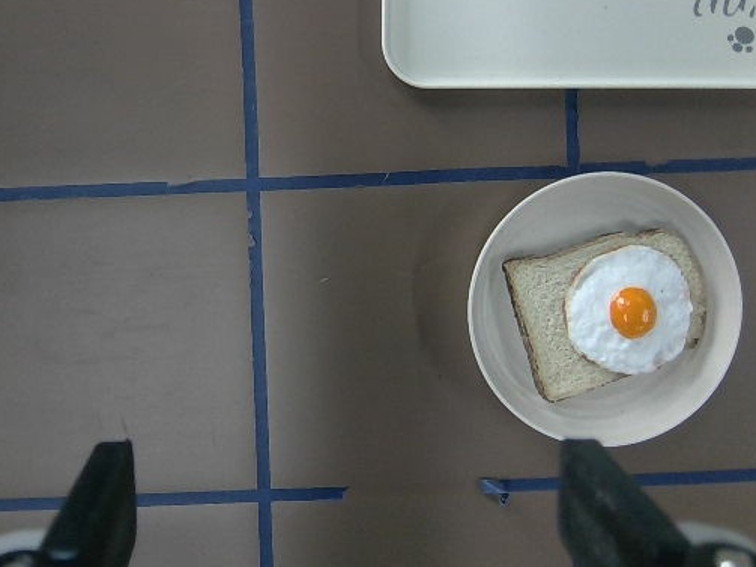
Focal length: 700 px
If you stood in front of the camera looking at it, would the bread @ column 538, row 280 be on your left?

yes

If you pull the bread @ column 538, row 280 toward the centre of the photo, on which side of it are you, right or left?

left

Which side should I shove the plate @ column 632, row 409 from, left or right, so it slides out of the frame across the closer side edge?

left

Which side edge of the image is the plate @ column 632, row 409 close to, right or left?

right

